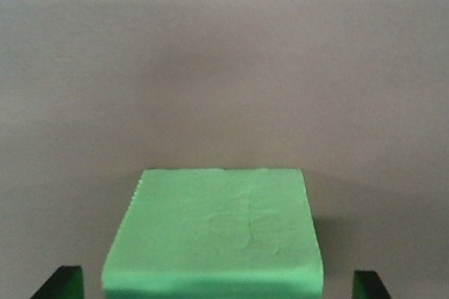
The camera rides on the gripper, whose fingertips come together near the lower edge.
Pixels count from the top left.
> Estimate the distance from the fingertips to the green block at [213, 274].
5.3 cm.
